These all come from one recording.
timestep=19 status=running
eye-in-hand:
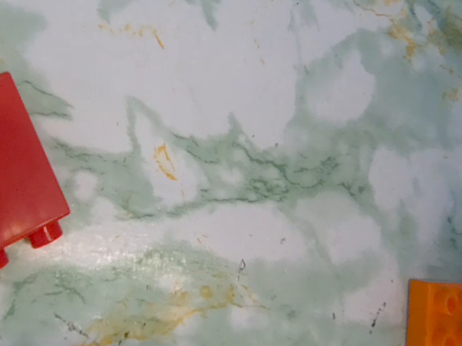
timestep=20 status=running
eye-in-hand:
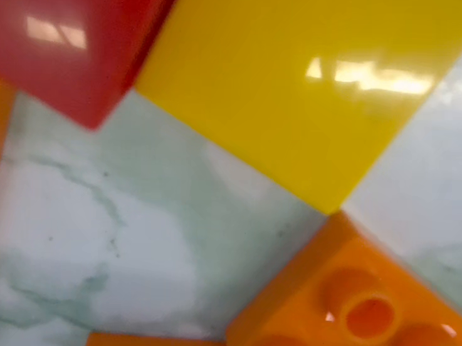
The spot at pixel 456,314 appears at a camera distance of 7.2 cm.
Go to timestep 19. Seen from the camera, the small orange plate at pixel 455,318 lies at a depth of 20.7 cm.
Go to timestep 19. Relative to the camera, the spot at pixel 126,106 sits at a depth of 13.6 cm.
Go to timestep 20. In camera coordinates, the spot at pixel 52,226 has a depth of 7.3 cm.
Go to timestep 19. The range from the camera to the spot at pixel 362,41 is 20.1 cm.
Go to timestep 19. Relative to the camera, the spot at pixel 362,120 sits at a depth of 19.8 cm.
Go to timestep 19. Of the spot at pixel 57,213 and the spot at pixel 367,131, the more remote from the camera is the spot at pixel 367,131.
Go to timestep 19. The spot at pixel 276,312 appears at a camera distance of 16.5 cm.
